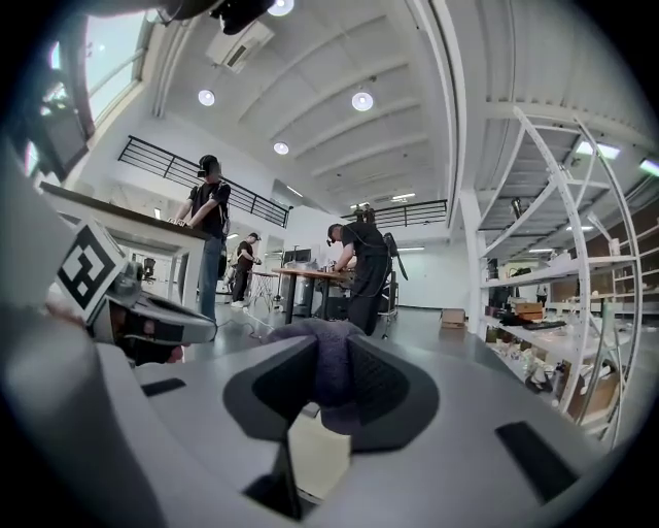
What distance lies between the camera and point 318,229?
16.312 feet

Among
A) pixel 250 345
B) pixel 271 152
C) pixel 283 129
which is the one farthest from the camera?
pixel 271 152

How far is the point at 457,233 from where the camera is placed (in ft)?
12.280

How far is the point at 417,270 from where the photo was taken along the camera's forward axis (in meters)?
5.139

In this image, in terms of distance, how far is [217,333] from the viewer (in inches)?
50.20

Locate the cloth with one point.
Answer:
(327, 364)

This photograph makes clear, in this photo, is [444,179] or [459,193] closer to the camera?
[459,193]

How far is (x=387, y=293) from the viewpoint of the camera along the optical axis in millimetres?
2642

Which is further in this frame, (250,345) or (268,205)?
(268,205)

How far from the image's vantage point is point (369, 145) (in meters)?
4.949

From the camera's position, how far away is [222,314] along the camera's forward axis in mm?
2049

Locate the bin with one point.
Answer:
(316, 455)

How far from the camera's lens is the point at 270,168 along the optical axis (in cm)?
570.3

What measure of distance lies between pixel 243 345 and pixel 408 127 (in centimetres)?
659.1

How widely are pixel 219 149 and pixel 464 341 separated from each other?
25.225 ft

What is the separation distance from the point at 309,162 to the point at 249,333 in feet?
22.417

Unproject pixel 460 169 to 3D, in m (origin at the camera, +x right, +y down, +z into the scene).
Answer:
(2.012, -1.379, 1.788)

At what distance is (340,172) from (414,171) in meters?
3.218

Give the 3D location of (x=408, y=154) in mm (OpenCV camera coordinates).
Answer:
(2907, -3922, 4834)
